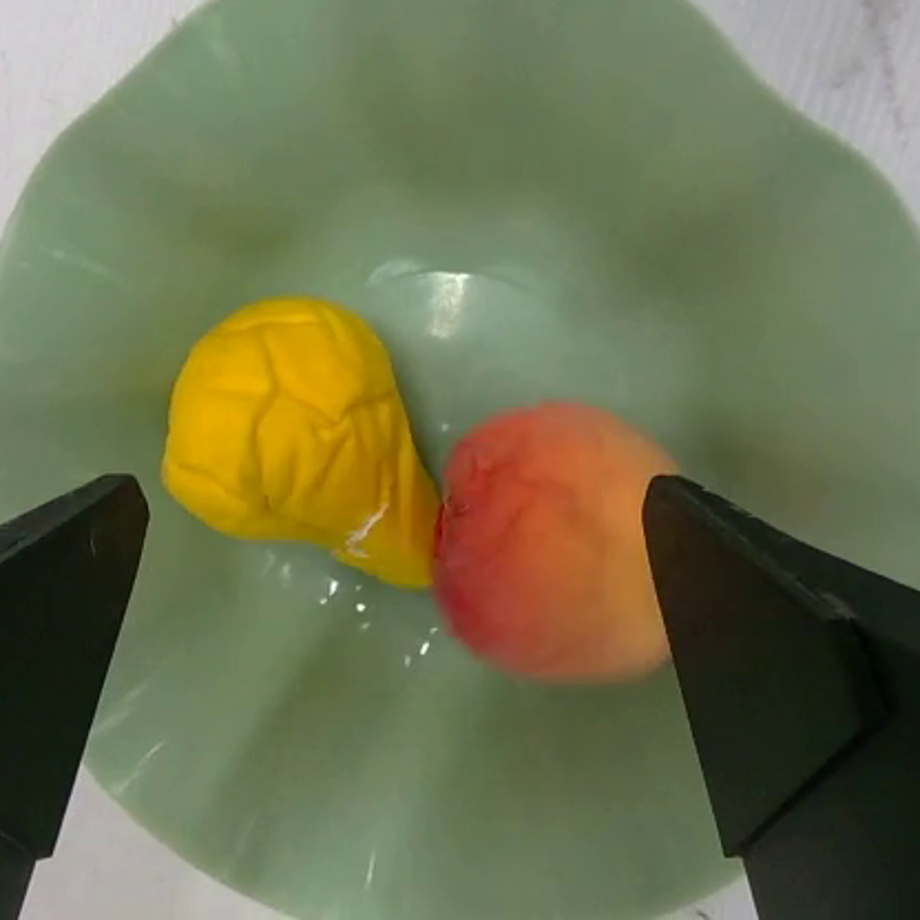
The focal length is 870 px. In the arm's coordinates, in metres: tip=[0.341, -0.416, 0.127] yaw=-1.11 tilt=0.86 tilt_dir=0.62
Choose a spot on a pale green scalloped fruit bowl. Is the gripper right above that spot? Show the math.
Pale green scalloped fruit bowl: at (456, 124)
Spot straight below the gripper: (458, 453)
Offset right in the picture ~ 0.002 m
Offset up in the picture ~ 0.083 m
Picture right, in the arm's axes = (cos(yaw), sin(yaw)) = (cos(-1.11), sin(-1.11)) = (0.445, -0.896)
Picture up, in the arm's axes = (-sin(yaw), cos(yaw)) = (0.896, 0.445)
Move = offset right * picture right + offset up * picture up = 0.002 * (0.445, -0.896) + 0.083 * (0.896, 0.445) = (0.075, 0.035) m
New position = tip + move = (0.341, -0.416) + (0.075, 0.035) = (0.416, -0.381) m
Length of the move = sqrt(0.075**2 + 0.035**2) = 0.083 m
Lined up (within 0.02 m)? 0.083 >= 0.02, so no
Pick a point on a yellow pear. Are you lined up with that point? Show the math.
Yellow pear: at (293, 427)
Spot straight below the gripper: (458, 453)
Offset right in the picture ~ -0.033 m
Offset up in the picture ~ 0.010 m
Picture right, in the arm's axes = (cos(yaw), sin(yaw)) = (cos(-1.11), sin(-1.11)) = (0.445, -0.896)
Picture up, in the arm's axes = (-sin(yaw), cos(yaw)) = (0.896, 0.445)
Move = offset right * picture right + offset up * picture up = -0.033 * (0.445, -0.896) + 0.010 * (0.896, 0.445) = (-0.006, 0.034) m
New position = tip + move = (0.341, -0.416) + (-0.006, 0.034) = (0.335, -0.382) m
Length of the move = sqrt((-0.006)**2 + 0.034**2) = 0.035 m
Lined up (within 0.02 m)? 0.035 >= 0.02, so no
